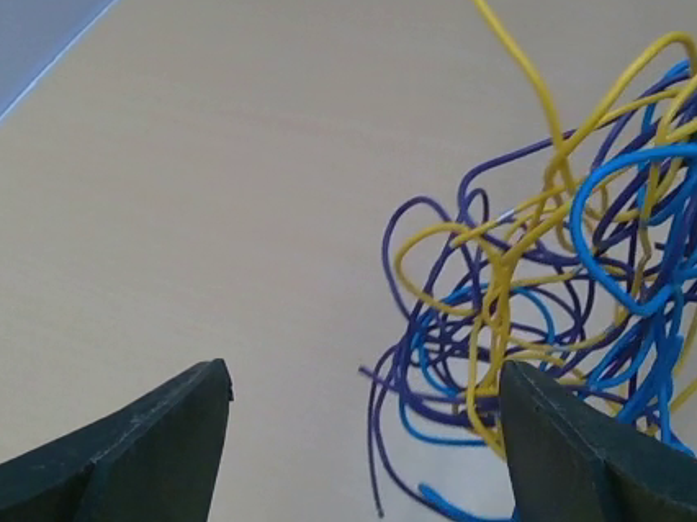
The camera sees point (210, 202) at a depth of 18.7 in.
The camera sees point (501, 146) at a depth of 18.1 in.
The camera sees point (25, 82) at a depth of 23.1 in.
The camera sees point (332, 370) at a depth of 15.1 in.
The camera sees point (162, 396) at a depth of 4.6 in.
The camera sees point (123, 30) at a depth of 24.2 in.
